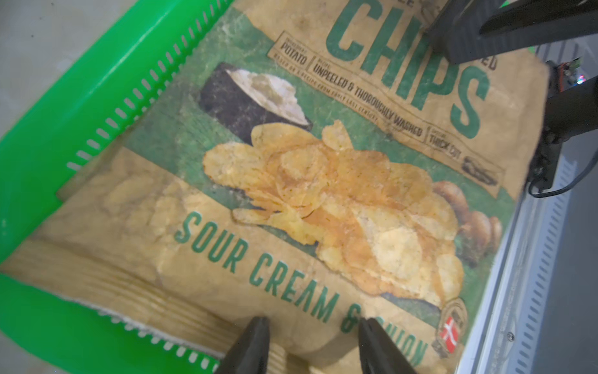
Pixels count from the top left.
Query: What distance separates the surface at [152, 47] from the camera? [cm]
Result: I'd estimate 12.6 cm.
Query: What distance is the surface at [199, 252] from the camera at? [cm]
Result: The surface at [199, 252] sits about 9.0 cm away.
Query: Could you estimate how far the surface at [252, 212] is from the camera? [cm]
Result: That's 9.8 cm.
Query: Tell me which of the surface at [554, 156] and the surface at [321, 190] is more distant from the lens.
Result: The surface at [554, 156] is further.
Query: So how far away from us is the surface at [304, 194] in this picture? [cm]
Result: Around 10.4 cm.
